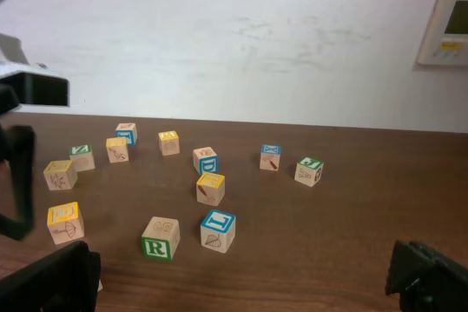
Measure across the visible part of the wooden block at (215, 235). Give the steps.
Actual span ≈ 4.2 cm
Endpoints: (211, 249), (224, 212)
Apparent span = √((224 - 211)² + (249 - 212)²) = 39 px
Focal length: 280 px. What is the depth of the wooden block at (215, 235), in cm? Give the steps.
Distance = focal length × actual span / apparent span = 280 × 4.2 / 39 = 30.2 cm
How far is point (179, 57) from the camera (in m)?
0.57
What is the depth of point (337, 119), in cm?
61.5
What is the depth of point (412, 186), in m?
0.43
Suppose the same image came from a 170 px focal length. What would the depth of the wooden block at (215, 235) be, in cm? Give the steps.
Distance = focal length × actual span / apparent span = 170 × 4.2 / 39 = 18.3 cm
